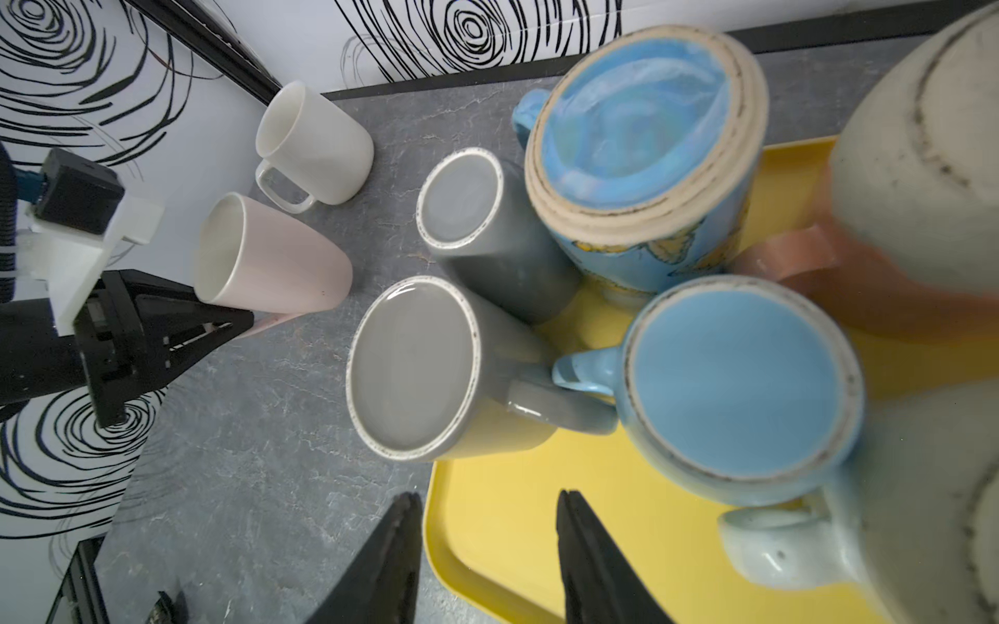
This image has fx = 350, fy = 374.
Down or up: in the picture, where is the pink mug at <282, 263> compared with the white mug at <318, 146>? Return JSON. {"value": "down"}
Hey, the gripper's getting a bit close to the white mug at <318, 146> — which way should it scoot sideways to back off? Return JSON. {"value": "right"}
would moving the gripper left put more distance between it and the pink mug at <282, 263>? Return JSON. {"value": false}
